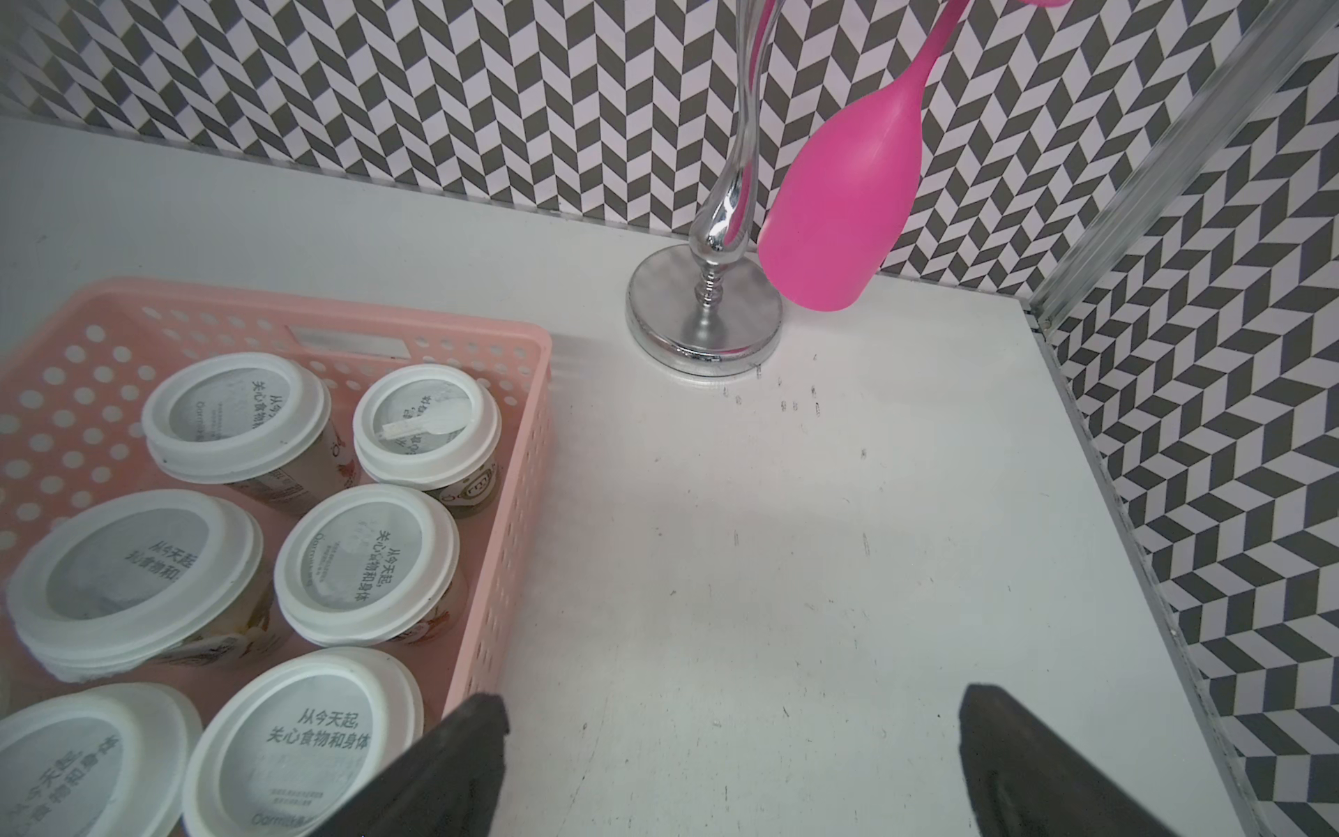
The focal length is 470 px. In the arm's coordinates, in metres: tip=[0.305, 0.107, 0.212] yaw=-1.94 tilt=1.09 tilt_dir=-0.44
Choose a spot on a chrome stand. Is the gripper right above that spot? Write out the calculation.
Chrome stand: pixel (704, 303)
Spot straight below the gripper: (659, 765)
Gap right in the image ≈ 0.021 m
Gap up in the image ≈ 0.328 m
Image right, in the arm's axes = (cos(yaw), sin(yaw)) = (cos(-1.94), sin(-1.94)) = (-0.361, -0.933)
Image up, in the arm's axes = (-sin(yaw), cos(yaw)) = (0.933, -0.361)
Move = gap right × image right + gap up × image up = 0.021 × (-0.361, -0.933) + 0.328 × (0.933, -0.361) = (0.298, -0.138) m
Goal = tip + move = (0.305, 0.107) + (0.298, -0.138) = (0.603, -0.031) m
Distance to move = √(0.298² + (-0.138)²) = 0.328 m
Lined up (within 0.02 m)? 0.328 ≥ 0.02, so no
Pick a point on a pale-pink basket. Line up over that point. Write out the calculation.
Pale-pink basket: pixel (150, 321)
Spot straight below the gripper: (659, 765)
Gap right in the image ≈ -0.313 m
Gap up in the image ≈ 0.195 m
Image right, in the arm's axes = (cos(yaw), sin(yaw)) = (cos(-1.94), sin(-1.94)) = (-0.361, -0.933)
Image up, in the arm's axes = (-sin(yaw), cos(yaw)) = (0.933, -0.361)
Move = gap right × image right + gap up × image up = -0.313 × (-0.361, -0.933) + 0.195 × (0.933, -0.361) = (0.295, 0.222) m
Goal = tip + move = (0.305, 0.107) + (0.295, 0.222) = (0.600, 0.329) m
Distance to move = √(0.295² + 0.222²) = 0.369 m
Already lined up (within 0.02 m)? 0.369 ≥ 0.02, so no
